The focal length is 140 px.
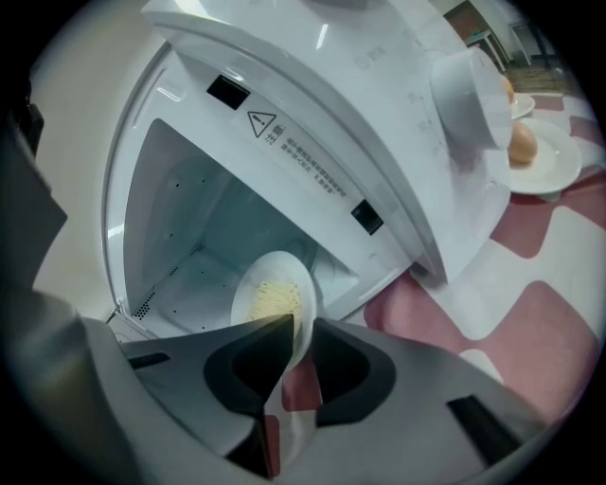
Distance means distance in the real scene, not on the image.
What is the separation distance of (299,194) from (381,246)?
0.06m

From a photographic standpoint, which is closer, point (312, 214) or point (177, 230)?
point (312, 214)

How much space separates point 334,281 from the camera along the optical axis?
0.12m

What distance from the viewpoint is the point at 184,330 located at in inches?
7.25

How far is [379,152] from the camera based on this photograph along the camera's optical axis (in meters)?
0.04

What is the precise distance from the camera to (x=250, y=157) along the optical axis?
0.06m

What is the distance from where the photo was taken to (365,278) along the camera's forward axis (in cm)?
10.1

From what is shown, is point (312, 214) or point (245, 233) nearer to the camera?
point (312, 214)

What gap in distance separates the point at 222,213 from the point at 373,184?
0.34 meters

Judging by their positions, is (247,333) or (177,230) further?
(177,230)

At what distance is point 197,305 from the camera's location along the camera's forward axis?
0.810 feet

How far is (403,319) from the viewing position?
9.4cm

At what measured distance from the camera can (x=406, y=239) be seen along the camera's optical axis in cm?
7.9

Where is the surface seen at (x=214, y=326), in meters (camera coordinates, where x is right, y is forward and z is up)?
(-0.180, 0.239, -0.172)

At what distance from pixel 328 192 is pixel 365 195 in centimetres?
2.1

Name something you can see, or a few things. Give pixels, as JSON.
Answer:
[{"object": "white plate", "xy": [271, 266]}]

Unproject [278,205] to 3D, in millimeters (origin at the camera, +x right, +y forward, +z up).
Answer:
(-13, 73, 19)
